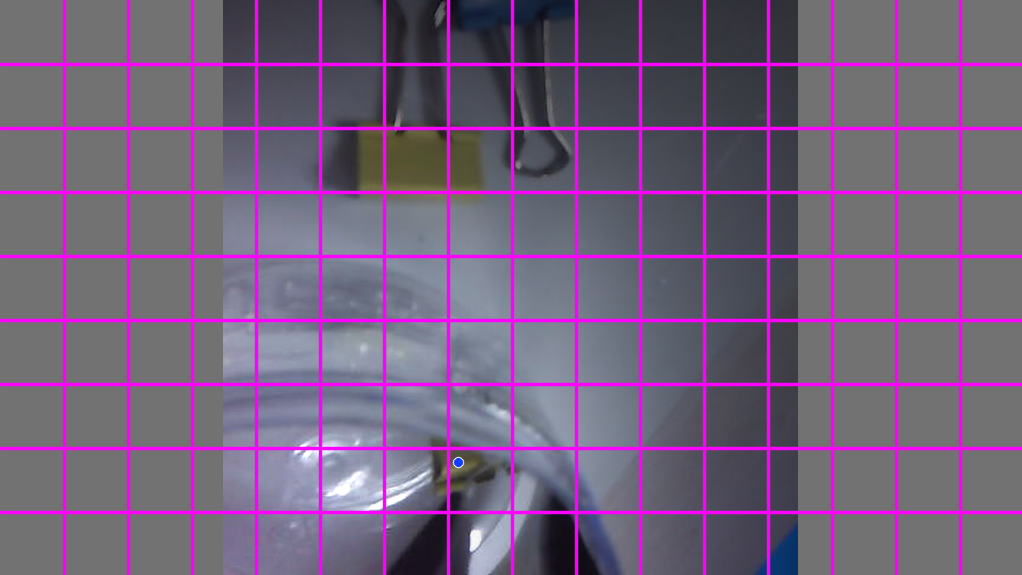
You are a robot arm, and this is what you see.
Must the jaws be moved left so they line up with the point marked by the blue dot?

yes

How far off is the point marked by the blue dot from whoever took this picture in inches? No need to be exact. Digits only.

5

